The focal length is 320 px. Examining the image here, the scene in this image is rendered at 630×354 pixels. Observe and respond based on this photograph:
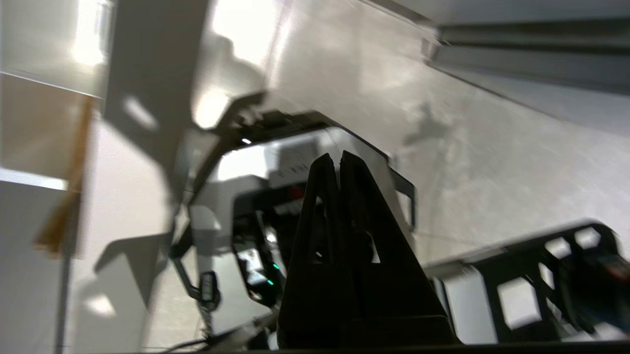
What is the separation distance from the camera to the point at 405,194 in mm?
865

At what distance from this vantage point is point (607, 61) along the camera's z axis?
0.375m

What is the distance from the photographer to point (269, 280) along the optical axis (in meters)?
0.776

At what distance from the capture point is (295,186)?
2.317 feet

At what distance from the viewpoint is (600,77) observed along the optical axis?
382 mm

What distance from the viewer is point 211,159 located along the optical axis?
872mm

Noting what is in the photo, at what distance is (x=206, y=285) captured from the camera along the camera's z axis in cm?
49.1
